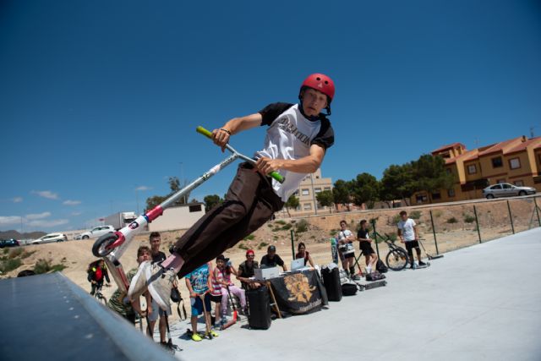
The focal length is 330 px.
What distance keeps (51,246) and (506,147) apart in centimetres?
6202

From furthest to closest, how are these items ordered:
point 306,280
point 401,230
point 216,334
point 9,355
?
point 401,230 > point 306,280 > point 216,334 > point 9,355

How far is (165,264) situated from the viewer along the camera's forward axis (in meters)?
3.03

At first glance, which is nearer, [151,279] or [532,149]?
[151,279]

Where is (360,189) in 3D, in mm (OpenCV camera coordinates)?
(16663, 1721, 61625)

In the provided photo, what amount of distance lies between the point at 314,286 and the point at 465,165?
5700 centimetres

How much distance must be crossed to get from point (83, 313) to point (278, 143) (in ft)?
9.21

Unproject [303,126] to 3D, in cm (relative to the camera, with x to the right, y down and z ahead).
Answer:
(36, -61, 372)

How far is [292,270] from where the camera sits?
8.67 metres

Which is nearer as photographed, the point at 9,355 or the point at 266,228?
the point at 9,355

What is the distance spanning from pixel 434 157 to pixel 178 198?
59.7m

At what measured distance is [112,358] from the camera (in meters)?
0.75

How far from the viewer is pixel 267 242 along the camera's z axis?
120 feet

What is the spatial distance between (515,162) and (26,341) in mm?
59258

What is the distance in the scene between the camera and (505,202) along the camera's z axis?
107 feet

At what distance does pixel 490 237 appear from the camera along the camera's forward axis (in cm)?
1923

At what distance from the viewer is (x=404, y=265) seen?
12.1 metres

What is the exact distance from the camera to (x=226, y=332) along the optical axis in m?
7.06

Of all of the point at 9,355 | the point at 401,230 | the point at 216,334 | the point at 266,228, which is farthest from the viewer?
the point at 266,228

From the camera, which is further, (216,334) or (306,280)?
(306,280)

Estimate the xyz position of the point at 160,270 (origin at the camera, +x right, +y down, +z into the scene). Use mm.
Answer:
(-991, 805, 2990)

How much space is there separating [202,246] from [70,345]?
2.19m

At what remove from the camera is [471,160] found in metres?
54.5
